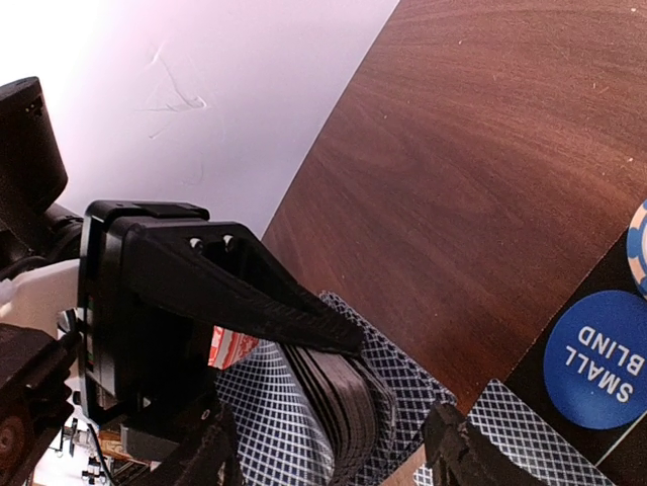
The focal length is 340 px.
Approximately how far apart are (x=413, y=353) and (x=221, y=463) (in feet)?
0.383

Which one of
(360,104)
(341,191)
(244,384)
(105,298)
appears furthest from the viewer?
(360,104)

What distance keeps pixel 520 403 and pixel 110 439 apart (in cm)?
88.0

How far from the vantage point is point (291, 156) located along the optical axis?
0.443m

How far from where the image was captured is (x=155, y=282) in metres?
0.096

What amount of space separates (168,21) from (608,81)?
41.4cm

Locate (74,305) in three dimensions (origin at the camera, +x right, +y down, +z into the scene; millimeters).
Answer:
(-97, 24, 104)

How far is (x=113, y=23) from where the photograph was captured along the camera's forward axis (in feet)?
0.949

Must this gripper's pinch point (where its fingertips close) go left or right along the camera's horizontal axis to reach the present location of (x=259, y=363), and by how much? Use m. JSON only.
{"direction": "left", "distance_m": 0.029}

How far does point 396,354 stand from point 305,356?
29mm

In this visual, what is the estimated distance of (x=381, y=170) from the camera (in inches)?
9.64

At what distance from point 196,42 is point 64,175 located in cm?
27.7

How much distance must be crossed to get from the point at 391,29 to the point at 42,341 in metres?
0.371

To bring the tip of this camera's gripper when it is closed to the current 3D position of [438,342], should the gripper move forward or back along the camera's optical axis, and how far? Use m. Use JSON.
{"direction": "forward", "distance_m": 0.065}

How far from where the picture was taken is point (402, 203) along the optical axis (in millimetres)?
215

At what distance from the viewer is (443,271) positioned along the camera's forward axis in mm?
170

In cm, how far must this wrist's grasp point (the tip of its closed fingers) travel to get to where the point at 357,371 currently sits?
1.8

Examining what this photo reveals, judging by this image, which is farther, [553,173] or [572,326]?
[553,173]

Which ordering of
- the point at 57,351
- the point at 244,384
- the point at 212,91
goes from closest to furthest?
1. the point at 57,351
2. the point at 244,384
3. the point at 212,91

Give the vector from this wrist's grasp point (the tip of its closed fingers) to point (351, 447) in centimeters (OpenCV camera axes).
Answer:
(0.5, 0.4, -0.6)

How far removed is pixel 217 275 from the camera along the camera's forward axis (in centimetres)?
10.0

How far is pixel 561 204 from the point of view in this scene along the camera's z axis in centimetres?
12.3

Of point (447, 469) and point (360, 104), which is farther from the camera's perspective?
point (360, 104)

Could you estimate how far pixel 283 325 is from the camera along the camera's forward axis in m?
0.100

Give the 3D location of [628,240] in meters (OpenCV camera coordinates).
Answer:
(0.103, 0.000, 0.087)

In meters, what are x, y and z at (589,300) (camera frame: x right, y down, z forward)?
(0.094, 0.021, 0.097)

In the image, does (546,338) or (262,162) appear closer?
(546,338)
